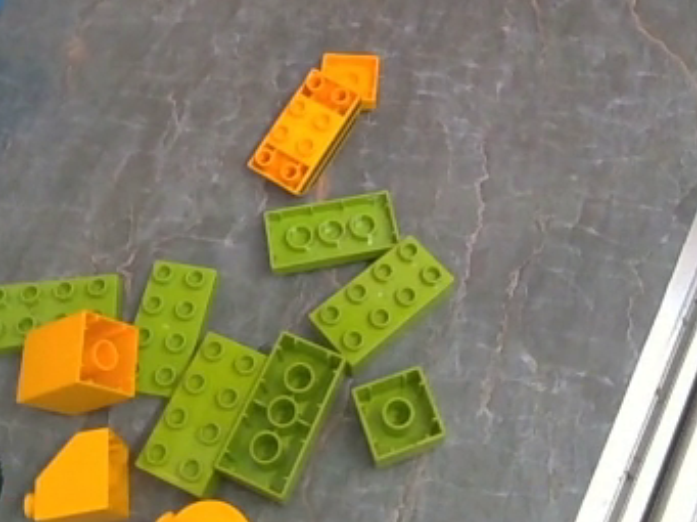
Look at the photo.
**Question:** Estimate the gripper-frame move that brings the fingertips to the small green brick at (187, 443).
A) 8.3 centimeters left, then 18.8 centimeters up, then 17.8 centimeters forward
B) 8.3 centimeters left, then 18.8 centimeters down, then 17.8 centimeters forward
C) 8.3 centimeters right, then 18.8 centimeters down, then 17.8 centimeters forward
D) 8.3 centimeters right, then 18.8 centimeters up, then 17.8 centimeters forward
**Answer:** B

**Question:** my fingertips and the orange lego at (78, 361): how far apart?
A) 83.9 centimeters
B) 47.8 centimeters
C) 27.2 centimeters
D) 147.4 centimeters
**Answer:** C

**Question:** How far is the lime green lego at (268, 447) from the end of the gripper fingers?
A) 6.5 centimeters
B) 55.3 centimeters
C) 13.3 centimeters
D) 27.1 centimeters
**Answer:** D

